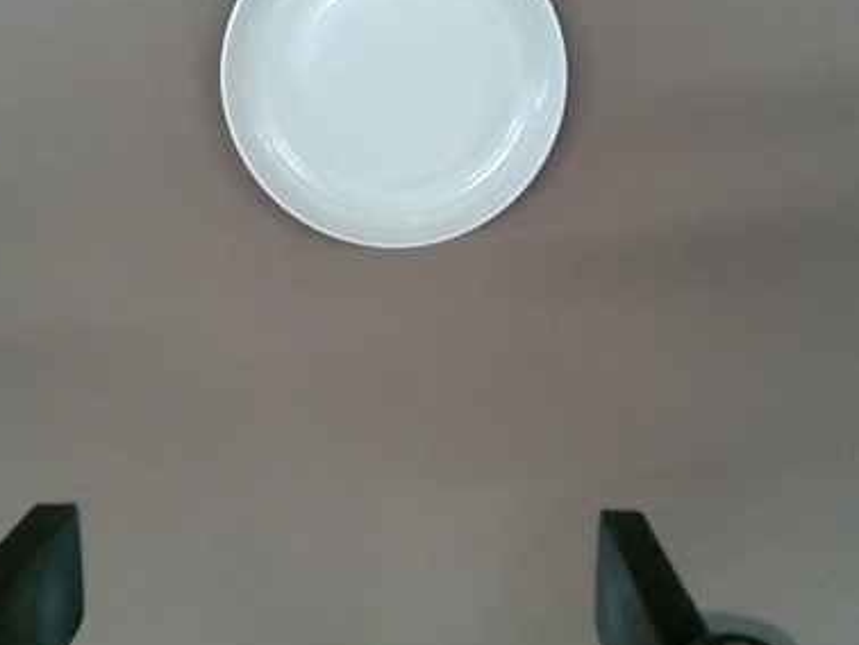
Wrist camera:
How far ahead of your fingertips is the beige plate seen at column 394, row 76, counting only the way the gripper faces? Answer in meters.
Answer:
0.374m
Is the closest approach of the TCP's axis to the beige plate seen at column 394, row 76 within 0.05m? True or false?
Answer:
false
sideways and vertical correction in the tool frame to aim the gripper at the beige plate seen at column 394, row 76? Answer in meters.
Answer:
0.008m right, then 0.097m up
